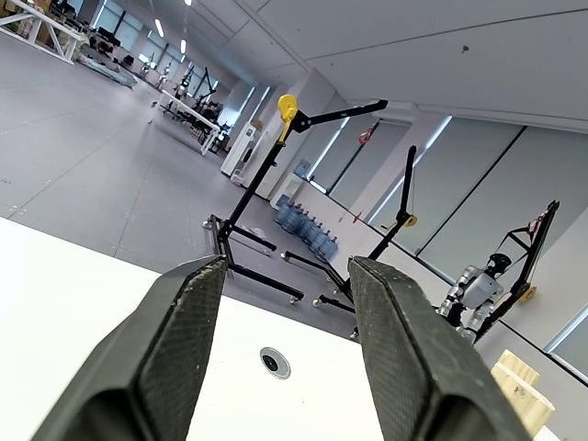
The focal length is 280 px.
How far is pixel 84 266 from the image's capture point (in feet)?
1.22

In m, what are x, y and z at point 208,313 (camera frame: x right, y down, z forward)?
(-0.026, 0.022, 0.085)

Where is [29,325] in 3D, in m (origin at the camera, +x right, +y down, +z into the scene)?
(-0.254, 0.082, 0.266)

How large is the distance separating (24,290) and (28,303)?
0.064ft

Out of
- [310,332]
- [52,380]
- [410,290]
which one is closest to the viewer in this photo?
[410,290]

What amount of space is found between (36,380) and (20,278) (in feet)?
0.43

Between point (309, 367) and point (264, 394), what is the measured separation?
13.3 cm

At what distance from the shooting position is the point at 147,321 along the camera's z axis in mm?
61

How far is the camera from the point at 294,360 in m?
0.48

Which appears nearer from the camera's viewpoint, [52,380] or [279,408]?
[52,380]

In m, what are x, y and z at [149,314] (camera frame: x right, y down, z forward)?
(-0.032, 0.017, 0.063)

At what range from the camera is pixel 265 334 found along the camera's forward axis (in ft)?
1.60

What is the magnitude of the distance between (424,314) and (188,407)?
0.06 meters

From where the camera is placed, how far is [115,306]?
0.35 meters

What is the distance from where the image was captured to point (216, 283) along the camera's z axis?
0.09 m

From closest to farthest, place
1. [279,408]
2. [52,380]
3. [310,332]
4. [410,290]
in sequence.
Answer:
[410,290], [52,380], [279,408], [310,332]

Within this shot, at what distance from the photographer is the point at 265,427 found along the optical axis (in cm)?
33.0

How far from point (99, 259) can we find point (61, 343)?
154mm

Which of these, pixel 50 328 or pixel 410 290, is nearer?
pixel 410 290

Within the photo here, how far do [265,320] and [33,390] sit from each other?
0.34m

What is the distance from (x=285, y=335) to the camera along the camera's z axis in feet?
1.71

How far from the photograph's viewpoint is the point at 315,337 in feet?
1.93
